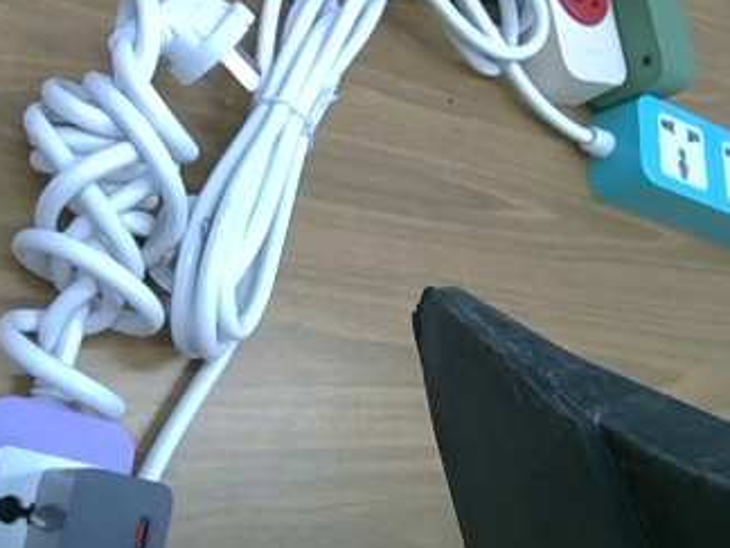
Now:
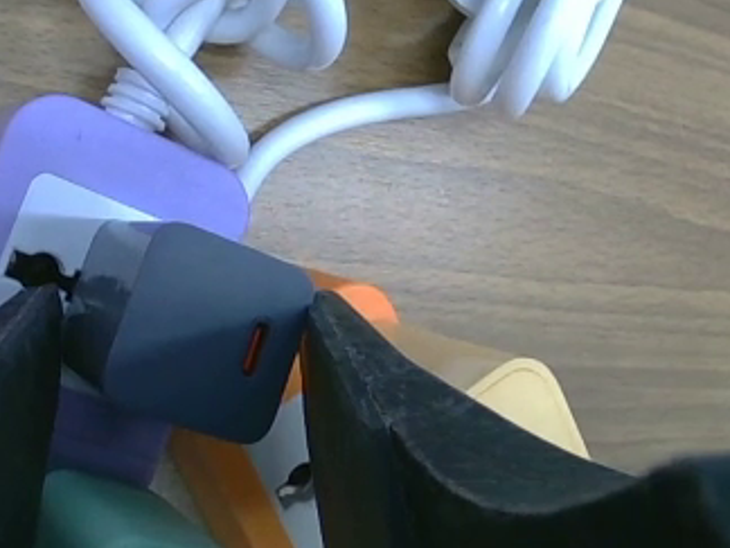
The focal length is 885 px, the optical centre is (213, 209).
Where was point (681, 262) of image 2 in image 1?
[340, 367]
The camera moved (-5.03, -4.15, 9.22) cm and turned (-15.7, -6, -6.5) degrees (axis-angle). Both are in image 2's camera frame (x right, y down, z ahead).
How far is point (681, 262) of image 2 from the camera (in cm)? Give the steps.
In image 1: (340, 367)
Lens distortion: small
Without the rotation = (340, 367) rotated by (15.7, 6, 6.5) degrees = (429, 142)
Disparity in x = 429 - 681 = -252 px
Pixels from centre = 429 - 213 = 216 px
Depth = (focal length * move right - pixels from centre * move ahead) / disparity = (885 * (-5.03) - 216 * 9.22) / (-252) = (-4451.55 - 1991.52) / (-252) = -6443.07 / (-252) = 25.6 cm
